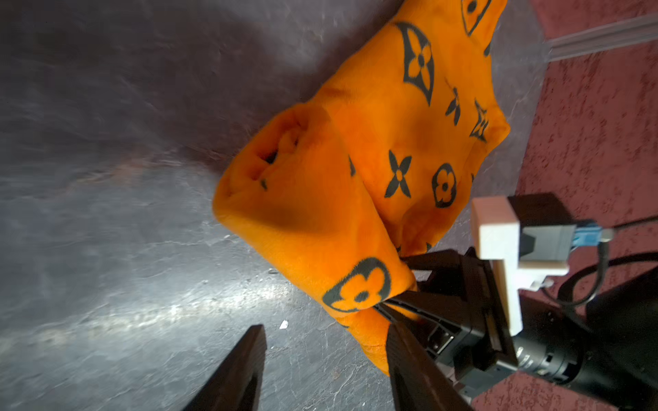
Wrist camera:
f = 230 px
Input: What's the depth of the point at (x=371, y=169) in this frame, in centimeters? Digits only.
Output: 20.5
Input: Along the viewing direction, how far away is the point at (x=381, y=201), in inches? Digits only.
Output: 8.7
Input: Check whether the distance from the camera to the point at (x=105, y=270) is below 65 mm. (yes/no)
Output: no
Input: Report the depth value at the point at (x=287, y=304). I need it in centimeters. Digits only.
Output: 21.6
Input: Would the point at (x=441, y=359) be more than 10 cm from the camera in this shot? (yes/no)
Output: yes
